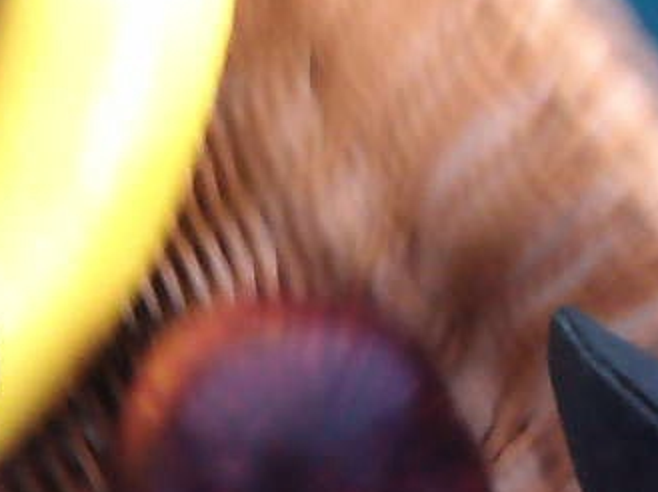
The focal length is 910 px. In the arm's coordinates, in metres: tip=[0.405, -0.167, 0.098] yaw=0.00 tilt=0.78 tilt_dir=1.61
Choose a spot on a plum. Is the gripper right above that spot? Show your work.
Plum: at (311, 461)
Going straight down, the gripper lands at: (285, 354)
Error right in the image: about 0.004 m
Error up in the image: about -0.015 m
Image right, in the arm's axes = (cos(yaw), sin(yaw)) = (cos(0.00), sin(0.00)) = (1.000, 0.000)
Image up, in the arm's axes = (-sin(yaw), cos(yaw)) = (0.000, 1.000)
Move = error right * image right + error up * image up = 0.004 * (1.000, 0.000) + (-0.015) * (0.000, 1.000) = (0.004, -0.015) m
New position = tip + move = (0.405, -0.167) + (0.004, -0.015) = (0.409, -0.182) m
Length of the move = sqrt(0.004^2 + (-0.015)^2) = 0.016 m
Lined up (within 0.02 m)? 0.016 < 0.02, so yes
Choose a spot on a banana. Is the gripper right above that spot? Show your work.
Banana: at (93, 41)
Going straight down, the gripper lands at: (285, 354)
Error right in the image: about -0.031 m
Error up in the image: about 0.051 m
Image right, in the arm's axes = (cos(yaw), sin(yaw)) = (cos(0.00), sin(0.00)) = (1.000, 0.000)
Image up, in the arm's axes = (-sin(yaw), cos(yaw)) = (0.000, 1.000)
Move = error right * image right + error up * image up = -0.031 * (1.000, 0.000) + 0.051 * (0.000, 1.000) = (-0.031, 0.051) m
New position = tip + move = (0.405, -0.167) + (-0.031, 0.051) = (0.374, -0.116) m
Length of the move = sqrt((-0.031)^2 + 0.051^2) = 0.060 m
Lined up (within 0.02 m)? 0.060 >= 0.02, so no
